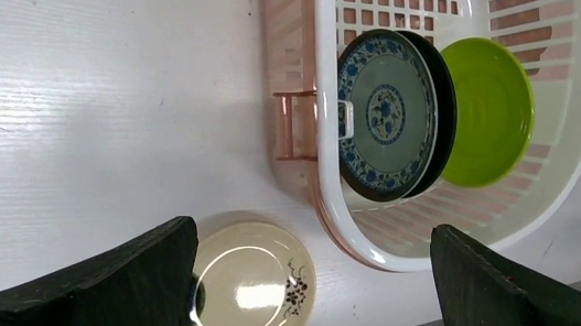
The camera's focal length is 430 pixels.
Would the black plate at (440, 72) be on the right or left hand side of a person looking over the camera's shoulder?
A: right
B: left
A
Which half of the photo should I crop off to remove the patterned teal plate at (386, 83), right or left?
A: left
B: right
B
